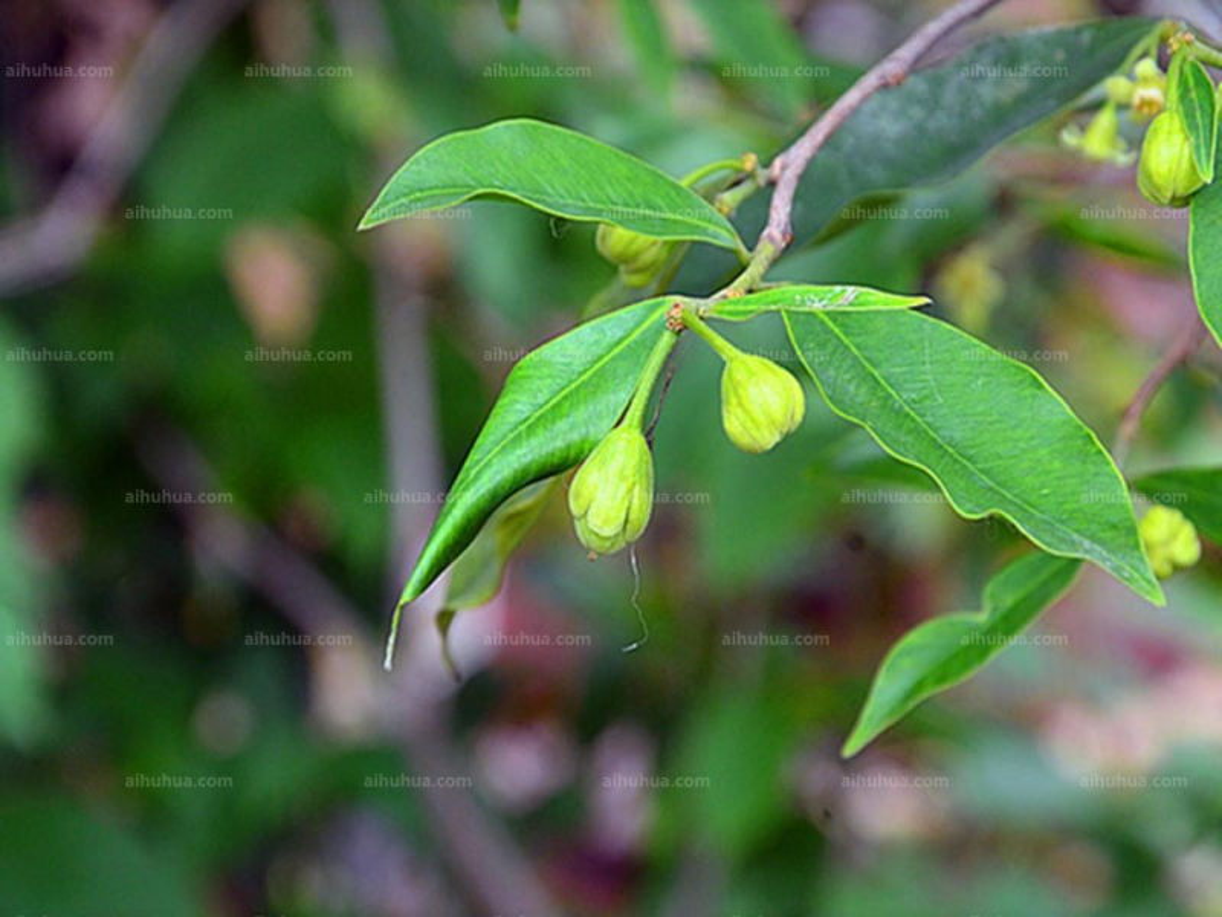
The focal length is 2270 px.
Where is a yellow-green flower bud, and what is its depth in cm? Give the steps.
Position in the image: (613, 491)
Edge pixels: (598, 552), (631, 427)
Apparent size = √((631 − 598)² + (552 − 427)²) = 129 px
Real size ≈ 1.9 cm
Depth = focal length × real size ÷ apparent size = 2270 × 1.9 ÷ 129 = 33.4 cm
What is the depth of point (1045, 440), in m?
0.325
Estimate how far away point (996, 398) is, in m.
0.328
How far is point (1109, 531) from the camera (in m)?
0.321
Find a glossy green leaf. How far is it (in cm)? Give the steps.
Position in the image: (958, 113)
Edge pixels: (744, 223), (1141, 19)
Apparent size = √((1141 − 744)² + (223 − 19)²) = 446 px
Real size ≈ 7.8 cm
Depth = focal length × real size ÷ apparent size = 2270 × 7.8 ÷ 446 = 39.7 cm
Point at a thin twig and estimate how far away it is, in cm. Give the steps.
Position in the image: (1157, 382)
Edge pixels: (1115, 456), (1199, 317)
Apparent size = √((1199 − 1115)² + (456 − 317)²) = 162 px
Real size ≈ 2.7 cm
Depth = focal length × real size ÷ apparent size = 2270 × 2.7 ÷ 162 = 37.8 cm
